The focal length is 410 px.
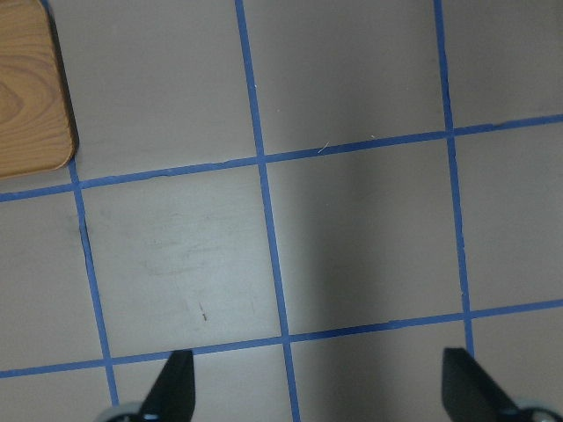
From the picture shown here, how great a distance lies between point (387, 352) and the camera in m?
0.542

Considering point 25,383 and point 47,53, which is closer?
point 47,53

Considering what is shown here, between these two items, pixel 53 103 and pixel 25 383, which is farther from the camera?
pixel 25 383

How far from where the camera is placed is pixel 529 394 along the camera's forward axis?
0.546 metres

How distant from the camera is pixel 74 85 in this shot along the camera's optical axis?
1.682 feet

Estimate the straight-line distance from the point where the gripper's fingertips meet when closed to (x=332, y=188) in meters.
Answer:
0.375

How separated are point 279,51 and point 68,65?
10.48 inches

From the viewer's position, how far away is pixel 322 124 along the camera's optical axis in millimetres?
515

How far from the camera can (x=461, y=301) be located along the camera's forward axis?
0.534 metres

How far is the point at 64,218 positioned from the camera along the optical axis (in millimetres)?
529

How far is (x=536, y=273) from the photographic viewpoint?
0.530m

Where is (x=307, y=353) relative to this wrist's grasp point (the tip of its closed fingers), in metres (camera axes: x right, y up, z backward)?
(0.018, -0.133, -0.382)

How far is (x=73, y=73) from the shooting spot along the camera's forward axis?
51.1cm

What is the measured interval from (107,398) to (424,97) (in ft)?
1.894

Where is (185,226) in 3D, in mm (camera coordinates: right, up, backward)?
(-130, -21, -528)

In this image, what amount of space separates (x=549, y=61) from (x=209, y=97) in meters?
0.427

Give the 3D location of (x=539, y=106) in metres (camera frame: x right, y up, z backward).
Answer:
(0.320, 0.130, -0.510)

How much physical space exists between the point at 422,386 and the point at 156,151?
469 mm

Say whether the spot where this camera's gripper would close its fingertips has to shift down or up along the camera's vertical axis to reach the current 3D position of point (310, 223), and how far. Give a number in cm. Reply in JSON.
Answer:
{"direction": "up", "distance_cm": 4.1}

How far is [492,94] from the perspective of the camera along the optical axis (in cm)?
50.9

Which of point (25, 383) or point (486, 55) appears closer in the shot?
point (486, 55)

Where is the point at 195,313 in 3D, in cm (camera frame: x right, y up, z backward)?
(-11.9, -13.7, -53.9)

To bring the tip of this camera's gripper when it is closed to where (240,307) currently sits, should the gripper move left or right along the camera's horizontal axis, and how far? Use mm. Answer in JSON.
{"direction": "left", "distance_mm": 71}

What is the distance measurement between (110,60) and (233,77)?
0.156 m

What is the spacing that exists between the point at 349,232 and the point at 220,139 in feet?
0.671
